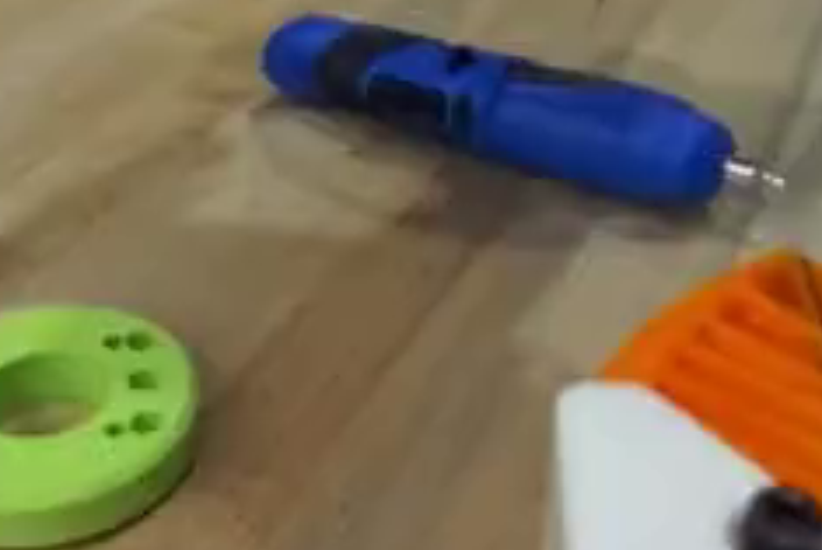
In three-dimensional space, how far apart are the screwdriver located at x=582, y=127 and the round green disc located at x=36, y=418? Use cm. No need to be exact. 23 cm
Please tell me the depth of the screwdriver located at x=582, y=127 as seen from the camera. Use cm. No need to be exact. 50 cm
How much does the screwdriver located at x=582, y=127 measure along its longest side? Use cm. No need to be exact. 23 cm
